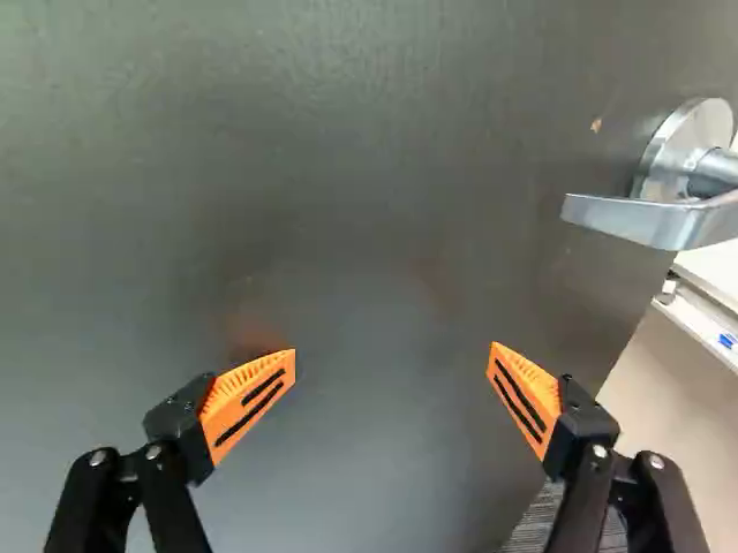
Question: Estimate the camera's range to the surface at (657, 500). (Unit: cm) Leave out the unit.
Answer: 8.5

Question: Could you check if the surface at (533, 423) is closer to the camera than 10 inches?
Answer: Yep.

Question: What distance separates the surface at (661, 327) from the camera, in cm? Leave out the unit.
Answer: 73.0

